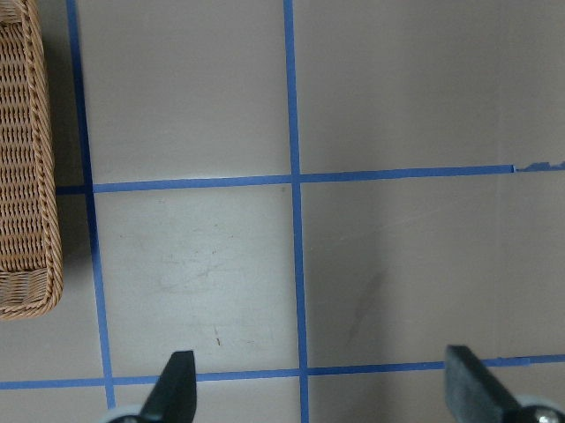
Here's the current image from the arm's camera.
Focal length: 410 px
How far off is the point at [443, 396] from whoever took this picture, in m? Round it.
0.51 m
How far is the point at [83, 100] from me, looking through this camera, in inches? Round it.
18 in
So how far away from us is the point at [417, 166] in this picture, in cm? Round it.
47 cm
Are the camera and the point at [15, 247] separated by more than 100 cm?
no
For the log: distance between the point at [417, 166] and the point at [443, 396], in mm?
287 mm
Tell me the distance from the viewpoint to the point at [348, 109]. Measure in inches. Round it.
18 in
